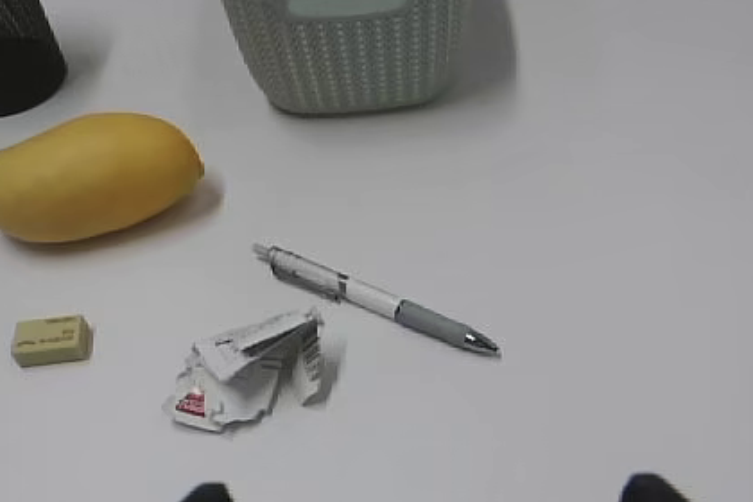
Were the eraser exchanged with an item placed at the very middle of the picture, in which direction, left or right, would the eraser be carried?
right

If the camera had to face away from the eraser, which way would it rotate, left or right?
right

